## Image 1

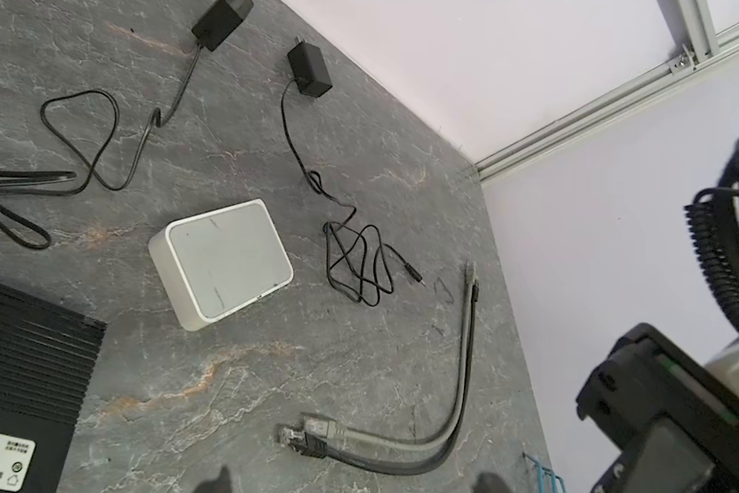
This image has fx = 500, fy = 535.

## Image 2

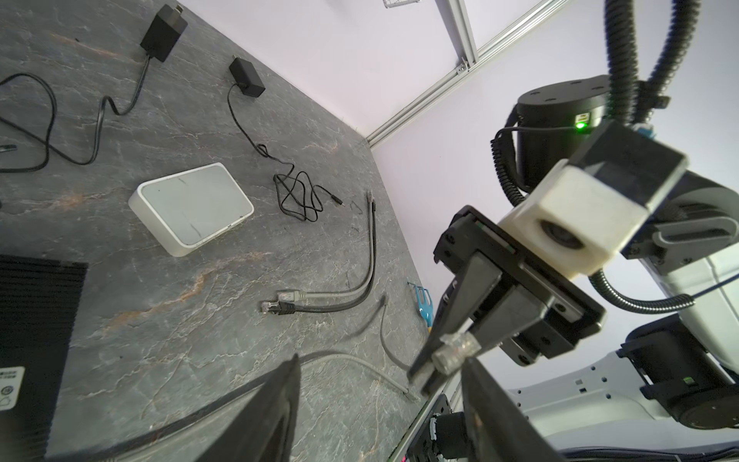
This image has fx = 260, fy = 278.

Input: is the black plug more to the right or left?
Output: Left.
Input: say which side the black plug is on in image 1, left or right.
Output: Left.
